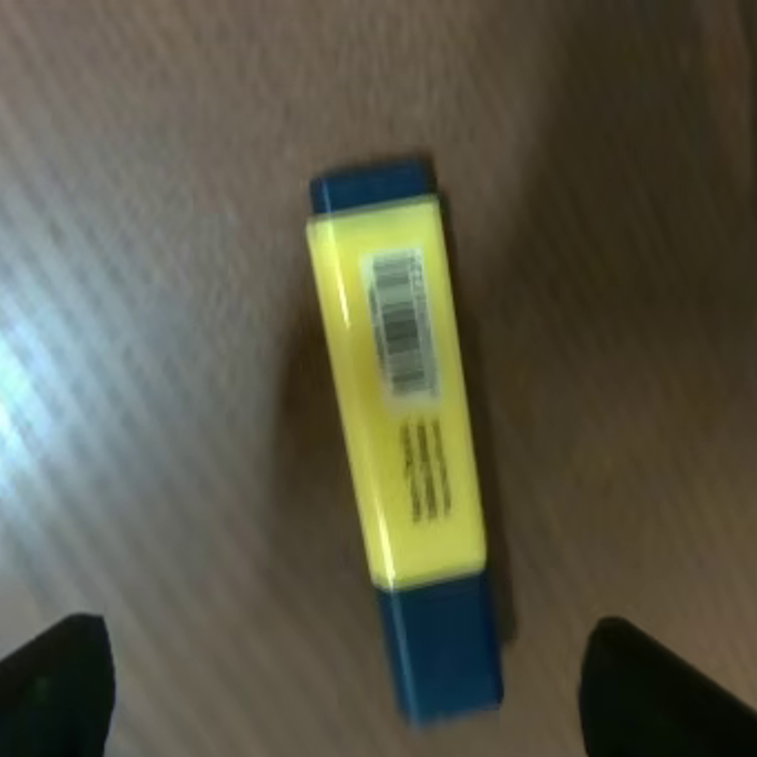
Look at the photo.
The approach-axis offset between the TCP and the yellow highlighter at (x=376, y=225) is 6.2 centimeters.
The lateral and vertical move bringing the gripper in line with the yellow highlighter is 0.7 centimeters right and 4.3 centimeters up.
